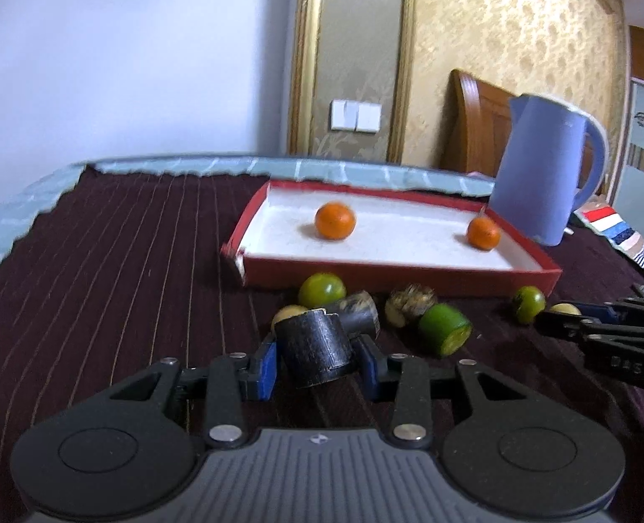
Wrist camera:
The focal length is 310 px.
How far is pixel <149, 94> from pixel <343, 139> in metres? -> 0.641 m.
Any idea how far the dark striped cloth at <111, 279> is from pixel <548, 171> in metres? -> 0.574 m.
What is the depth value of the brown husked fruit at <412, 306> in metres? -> 0.219 m.
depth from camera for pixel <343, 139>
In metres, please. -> 0.960 m.
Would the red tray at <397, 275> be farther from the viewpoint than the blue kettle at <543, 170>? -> Nope.
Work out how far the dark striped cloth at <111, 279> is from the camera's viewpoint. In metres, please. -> 0.243 m.
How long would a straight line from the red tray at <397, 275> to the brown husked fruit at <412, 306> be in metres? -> 0.034 m.
